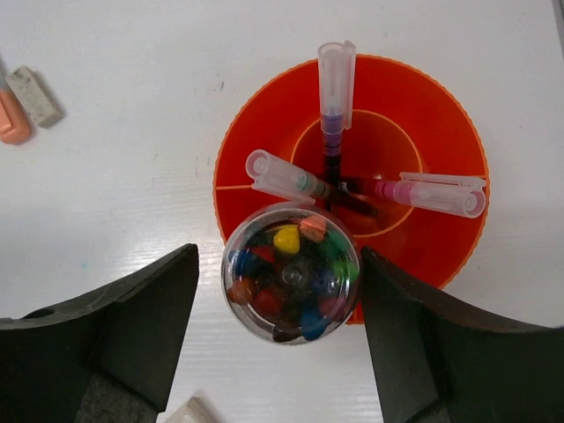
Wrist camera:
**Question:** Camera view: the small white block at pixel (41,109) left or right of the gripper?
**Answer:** Left

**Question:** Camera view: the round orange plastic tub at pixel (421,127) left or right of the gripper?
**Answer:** Right

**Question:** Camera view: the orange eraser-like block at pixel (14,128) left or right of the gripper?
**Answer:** Left

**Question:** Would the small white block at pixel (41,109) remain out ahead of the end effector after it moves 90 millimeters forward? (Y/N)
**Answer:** Y

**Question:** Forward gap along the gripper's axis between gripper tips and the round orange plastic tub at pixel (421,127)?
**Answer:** Approximately 107 millimeters

